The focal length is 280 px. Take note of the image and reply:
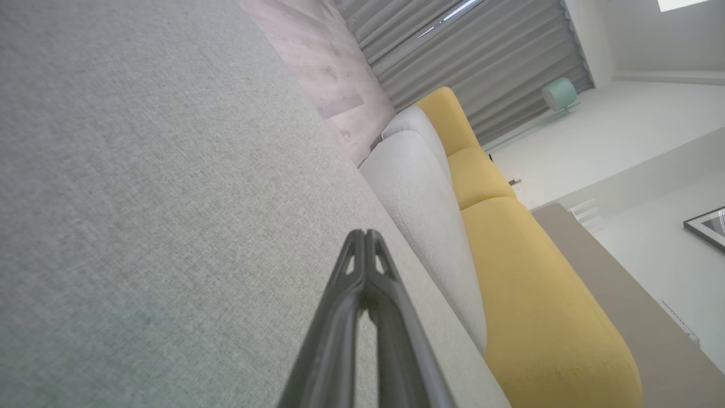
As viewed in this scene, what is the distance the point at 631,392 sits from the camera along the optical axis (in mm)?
671

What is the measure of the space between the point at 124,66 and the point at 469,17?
3708 millimetres

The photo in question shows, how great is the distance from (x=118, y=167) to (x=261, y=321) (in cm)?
10.5

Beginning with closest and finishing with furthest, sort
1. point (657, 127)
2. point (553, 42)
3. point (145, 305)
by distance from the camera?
point (145, 305)
point (657, 127)
point (553, 42)

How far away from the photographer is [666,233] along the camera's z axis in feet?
4.606

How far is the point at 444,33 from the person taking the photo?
3.046 metres

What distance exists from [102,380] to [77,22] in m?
0.184

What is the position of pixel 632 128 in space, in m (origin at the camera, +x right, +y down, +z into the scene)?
(1.961, -0.632, 1.907)

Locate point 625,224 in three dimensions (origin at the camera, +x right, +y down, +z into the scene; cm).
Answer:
(159.6, 5.1, 161.4)

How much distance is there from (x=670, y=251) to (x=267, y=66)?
1.980 meters

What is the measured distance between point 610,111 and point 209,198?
3261 millimetres

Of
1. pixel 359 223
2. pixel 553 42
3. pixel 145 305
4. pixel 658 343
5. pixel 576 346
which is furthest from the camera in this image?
pixel 553 42

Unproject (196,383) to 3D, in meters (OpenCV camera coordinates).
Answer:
(-0.071, 0.073, 0.116)

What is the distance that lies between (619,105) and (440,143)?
1.585m

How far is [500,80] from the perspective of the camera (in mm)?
3140

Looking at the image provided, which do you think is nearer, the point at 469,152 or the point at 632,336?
the point at 632,336

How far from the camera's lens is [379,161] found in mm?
1014

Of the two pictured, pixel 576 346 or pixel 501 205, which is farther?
pixel 501 205

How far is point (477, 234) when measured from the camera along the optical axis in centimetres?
138.8

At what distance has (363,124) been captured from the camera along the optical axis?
1.932m

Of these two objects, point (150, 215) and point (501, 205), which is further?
point (501, 205)

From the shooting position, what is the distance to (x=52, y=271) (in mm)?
94

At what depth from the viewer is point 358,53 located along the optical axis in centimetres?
298.8
